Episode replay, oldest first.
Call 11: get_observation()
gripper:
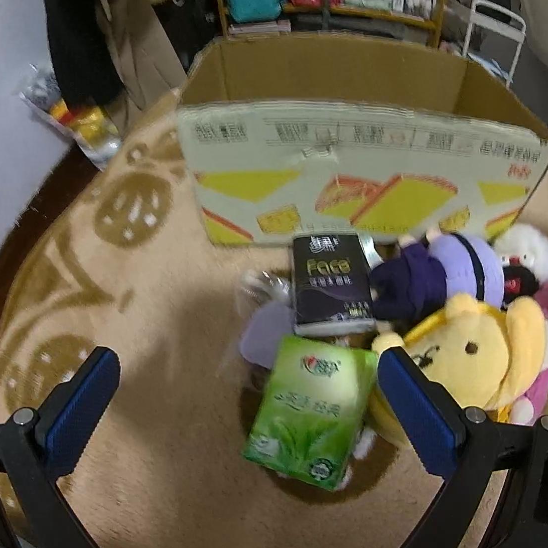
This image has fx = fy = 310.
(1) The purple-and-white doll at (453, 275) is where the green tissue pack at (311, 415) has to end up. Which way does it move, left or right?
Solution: Right.
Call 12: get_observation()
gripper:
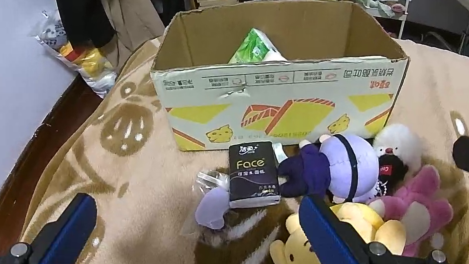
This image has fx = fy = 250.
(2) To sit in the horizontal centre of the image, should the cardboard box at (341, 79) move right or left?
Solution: Left.
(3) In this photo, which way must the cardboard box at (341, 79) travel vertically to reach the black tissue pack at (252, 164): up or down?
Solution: Down.
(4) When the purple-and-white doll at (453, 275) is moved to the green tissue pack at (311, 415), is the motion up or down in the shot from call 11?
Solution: Down.
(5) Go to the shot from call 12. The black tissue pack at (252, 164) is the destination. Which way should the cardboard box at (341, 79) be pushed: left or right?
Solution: Left.
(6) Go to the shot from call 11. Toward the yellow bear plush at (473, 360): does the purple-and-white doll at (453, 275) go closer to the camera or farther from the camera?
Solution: Closer.
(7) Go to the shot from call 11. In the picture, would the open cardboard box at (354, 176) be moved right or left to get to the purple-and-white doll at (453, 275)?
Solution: Right.
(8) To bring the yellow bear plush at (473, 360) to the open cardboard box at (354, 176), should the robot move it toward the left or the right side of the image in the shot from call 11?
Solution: Left.
